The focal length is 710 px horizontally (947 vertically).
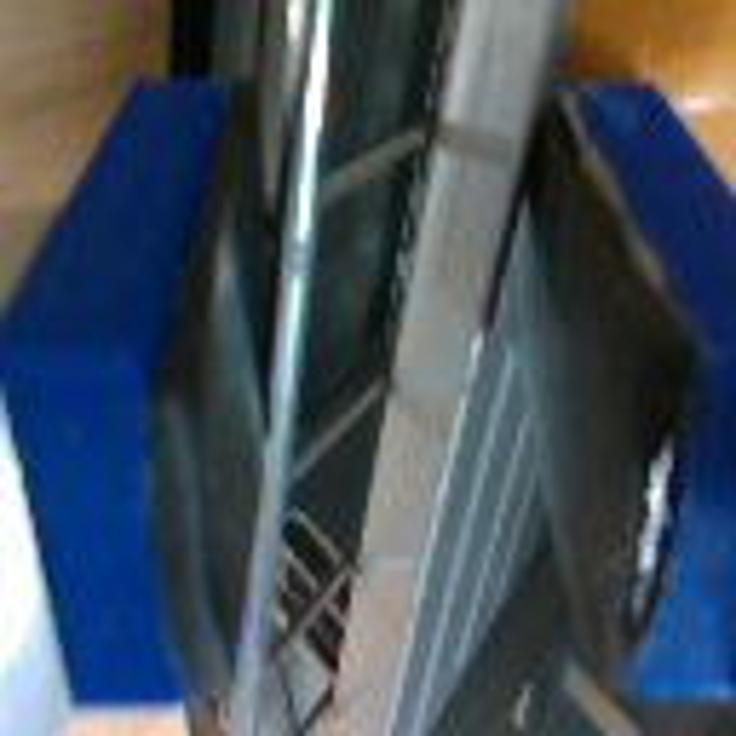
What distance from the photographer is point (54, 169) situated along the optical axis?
175 mm

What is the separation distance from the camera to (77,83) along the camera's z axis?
0.563ft

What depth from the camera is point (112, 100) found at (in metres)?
0.181

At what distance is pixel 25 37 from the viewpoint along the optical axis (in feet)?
0.516

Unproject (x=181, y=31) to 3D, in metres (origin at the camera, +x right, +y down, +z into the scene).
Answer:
(-0.047, -0.063, 0.179)

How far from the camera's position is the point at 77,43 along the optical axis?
16.8cm

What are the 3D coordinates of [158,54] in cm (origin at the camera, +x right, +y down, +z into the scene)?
(-5.5, -6.1, 18.6)

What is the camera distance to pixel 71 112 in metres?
0.173

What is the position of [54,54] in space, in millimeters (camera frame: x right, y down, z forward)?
(-72, -53, 164)

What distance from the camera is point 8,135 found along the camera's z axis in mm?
162

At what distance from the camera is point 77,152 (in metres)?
0.179

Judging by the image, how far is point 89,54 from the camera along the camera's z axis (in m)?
0.171
